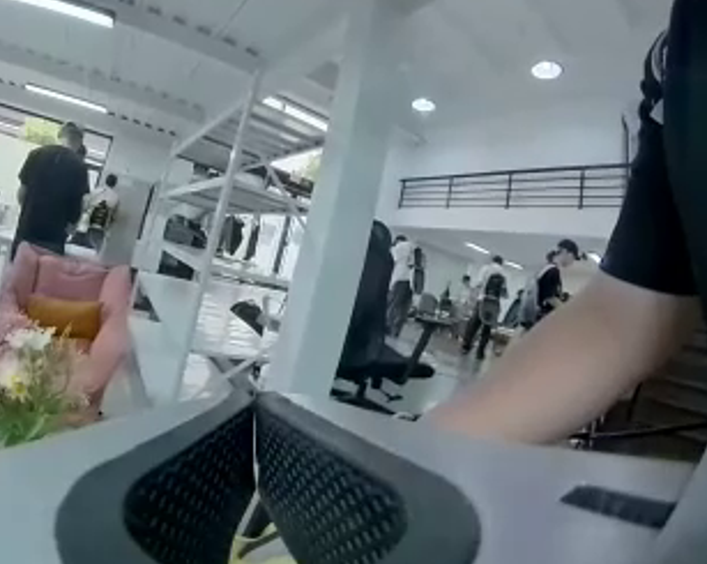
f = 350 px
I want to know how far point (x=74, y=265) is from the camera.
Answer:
Roughly 1.491 meters.
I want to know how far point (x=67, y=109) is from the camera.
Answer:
Roughly 3.503 meters.
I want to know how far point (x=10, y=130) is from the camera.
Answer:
Roughly 3.105 meters.
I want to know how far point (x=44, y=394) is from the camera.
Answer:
Roughly 0.257 meters.
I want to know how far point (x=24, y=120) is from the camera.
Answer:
Roughly 3.204 meters.
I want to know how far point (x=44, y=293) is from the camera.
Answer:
Roughly 1.332 meters.
